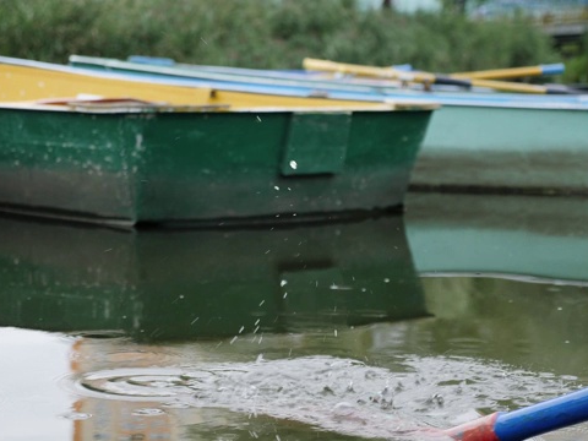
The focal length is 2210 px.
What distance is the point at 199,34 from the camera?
1068 inches

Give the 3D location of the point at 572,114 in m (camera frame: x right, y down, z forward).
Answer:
(2.18, -0.83, 17.26)

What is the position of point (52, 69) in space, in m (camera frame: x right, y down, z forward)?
(-1.87, -1.17, 17.12)

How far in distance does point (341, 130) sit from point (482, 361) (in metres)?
6.03

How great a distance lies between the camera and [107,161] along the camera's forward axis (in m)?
13.0

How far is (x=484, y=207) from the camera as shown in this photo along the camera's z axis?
53.5 feet

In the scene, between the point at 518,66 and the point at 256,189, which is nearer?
the point at 256,189

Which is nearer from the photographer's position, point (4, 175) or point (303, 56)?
point (4, 175)

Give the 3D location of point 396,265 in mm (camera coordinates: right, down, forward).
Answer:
(541, 236, 11683)

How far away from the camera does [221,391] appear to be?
23.6 ft

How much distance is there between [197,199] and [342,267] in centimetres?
207

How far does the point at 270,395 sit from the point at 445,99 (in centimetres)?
1084

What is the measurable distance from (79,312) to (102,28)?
15210 millimetres

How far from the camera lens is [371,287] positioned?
10578 millimetres

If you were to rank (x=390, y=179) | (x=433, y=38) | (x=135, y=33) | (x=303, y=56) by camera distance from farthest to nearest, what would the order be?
1. (x=433, y=38)
2. (x=303, y=56)
3. (x=135, y=33)
4. (x=390, y=179)

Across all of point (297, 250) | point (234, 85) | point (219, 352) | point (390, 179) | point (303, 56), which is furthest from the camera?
point (303, 56)

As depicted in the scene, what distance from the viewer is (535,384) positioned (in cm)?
753

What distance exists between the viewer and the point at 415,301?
32.7 feet

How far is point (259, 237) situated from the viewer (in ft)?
42.5

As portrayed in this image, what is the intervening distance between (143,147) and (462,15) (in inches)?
1107

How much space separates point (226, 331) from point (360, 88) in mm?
10309

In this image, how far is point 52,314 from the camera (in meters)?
9.27
